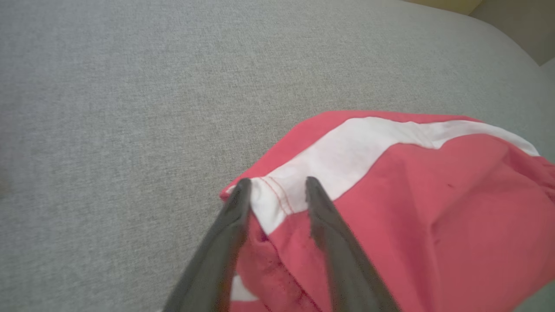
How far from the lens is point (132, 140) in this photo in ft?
0.426

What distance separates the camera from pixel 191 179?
12.9 centimetres

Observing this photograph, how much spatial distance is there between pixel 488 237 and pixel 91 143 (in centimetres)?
25.8

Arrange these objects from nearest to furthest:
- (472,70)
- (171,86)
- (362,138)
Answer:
(362,138) < (171,86) < (472,70)

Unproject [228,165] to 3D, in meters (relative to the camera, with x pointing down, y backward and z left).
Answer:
(0.000, -0.138, 0.032)

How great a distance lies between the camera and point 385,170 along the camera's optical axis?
11.8 cm

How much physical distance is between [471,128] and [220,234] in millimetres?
218

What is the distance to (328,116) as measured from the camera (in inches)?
5.89

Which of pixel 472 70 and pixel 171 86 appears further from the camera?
pixel 472 70

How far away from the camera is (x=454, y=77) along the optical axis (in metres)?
0.248

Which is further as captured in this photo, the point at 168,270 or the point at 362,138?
the point at 362,138

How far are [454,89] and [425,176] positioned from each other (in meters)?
0.201

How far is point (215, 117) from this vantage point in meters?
0.149

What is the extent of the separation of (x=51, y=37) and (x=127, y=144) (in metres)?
0.120

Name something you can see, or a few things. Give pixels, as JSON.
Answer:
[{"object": "garment", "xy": [412, 195]}]

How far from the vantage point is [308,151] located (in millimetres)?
134

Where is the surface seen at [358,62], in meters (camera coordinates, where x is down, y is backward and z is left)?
(-0.104, -0.211, -0.081)

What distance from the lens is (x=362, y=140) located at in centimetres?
13.0
